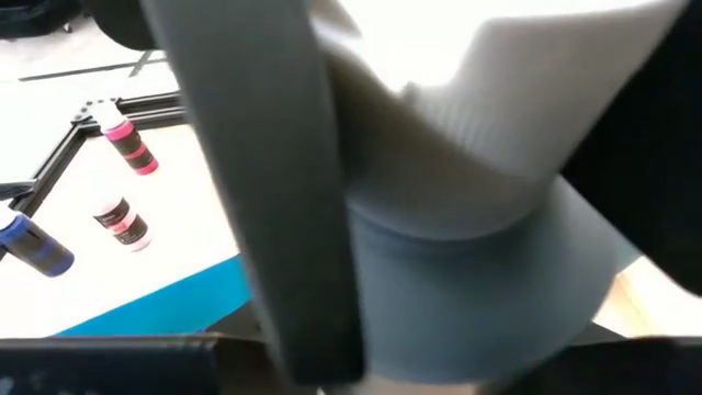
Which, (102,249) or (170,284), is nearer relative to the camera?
(170,284)

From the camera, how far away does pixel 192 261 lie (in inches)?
14.95

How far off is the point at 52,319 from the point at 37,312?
0.023m

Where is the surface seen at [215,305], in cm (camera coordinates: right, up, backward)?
(-12.4, -9.4, -31.7)

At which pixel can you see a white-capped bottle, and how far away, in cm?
(131, 144), 44.9 cm

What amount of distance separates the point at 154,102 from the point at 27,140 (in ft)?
0.666

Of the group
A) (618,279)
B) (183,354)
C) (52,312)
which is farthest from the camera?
(52,312)

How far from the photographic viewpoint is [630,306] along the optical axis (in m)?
0.299

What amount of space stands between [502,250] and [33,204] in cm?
59.0

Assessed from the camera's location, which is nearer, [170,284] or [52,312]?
[170,284]

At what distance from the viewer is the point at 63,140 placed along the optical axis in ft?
1.729

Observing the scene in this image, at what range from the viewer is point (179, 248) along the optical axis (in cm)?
39.4

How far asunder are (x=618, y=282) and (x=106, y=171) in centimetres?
62.2

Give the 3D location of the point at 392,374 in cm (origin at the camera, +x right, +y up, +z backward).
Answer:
(0.6, -2.8, -5.6)

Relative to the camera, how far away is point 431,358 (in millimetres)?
57

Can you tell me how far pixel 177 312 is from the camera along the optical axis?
30.3 centimetres

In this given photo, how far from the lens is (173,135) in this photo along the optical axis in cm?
53.7

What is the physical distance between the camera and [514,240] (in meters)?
0.063
